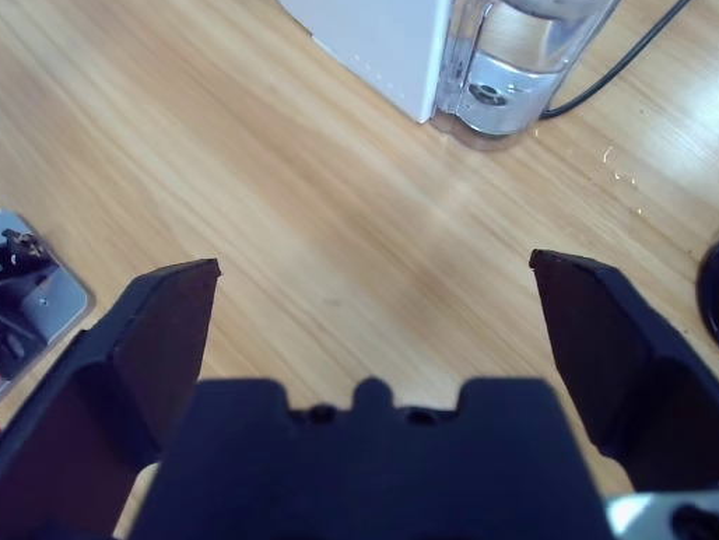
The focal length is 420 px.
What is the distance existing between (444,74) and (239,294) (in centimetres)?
21.2

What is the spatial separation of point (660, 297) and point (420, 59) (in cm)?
23.8

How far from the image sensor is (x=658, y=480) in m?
0.073

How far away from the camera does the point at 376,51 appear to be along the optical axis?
302 millimetres

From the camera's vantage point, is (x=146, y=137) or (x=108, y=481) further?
(x=146, y=137)

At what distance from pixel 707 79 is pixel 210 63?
1.362ft

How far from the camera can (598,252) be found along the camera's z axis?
304mm

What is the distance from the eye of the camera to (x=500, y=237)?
310mm

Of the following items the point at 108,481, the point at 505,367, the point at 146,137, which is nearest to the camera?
the point at 108,481

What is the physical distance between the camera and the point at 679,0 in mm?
353

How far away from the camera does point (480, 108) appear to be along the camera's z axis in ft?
0.949

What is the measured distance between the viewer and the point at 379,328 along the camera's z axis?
29.9 cm

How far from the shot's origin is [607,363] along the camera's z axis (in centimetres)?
8.4

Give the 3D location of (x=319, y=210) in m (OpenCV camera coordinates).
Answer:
(-0.031, -0.046, 0.323)

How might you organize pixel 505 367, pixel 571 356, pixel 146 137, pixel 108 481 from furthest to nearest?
pixel 146 137, pixel 505 367, pixel 571 356, pixel 108 481

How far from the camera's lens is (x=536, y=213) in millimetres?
314

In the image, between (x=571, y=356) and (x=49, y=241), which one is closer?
(x=571, y=356)

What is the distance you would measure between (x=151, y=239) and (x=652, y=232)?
1.245 ft

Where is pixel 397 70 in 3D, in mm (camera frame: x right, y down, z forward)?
(28, -143, 301)

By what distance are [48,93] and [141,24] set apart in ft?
0.327

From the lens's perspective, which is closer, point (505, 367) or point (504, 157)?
point (505, 367)

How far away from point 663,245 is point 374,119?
0.791ft

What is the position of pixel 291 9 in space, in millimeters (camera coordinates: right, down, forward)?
(-56, -216, 350)
